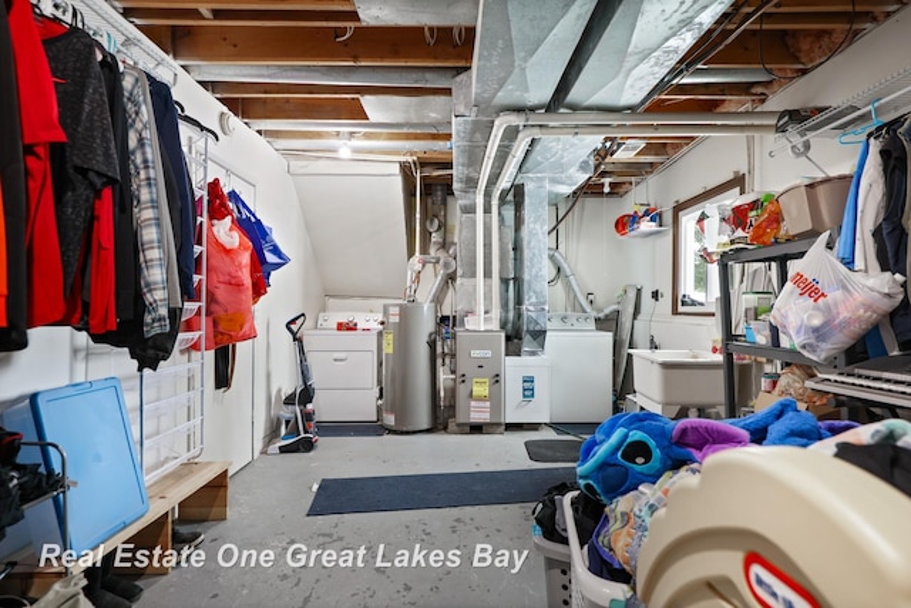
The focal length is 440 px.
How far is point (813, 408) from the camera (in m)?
1.675
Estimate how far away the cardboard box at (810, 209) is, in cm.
167.4
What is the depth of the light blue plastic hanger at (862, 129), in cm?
191.5
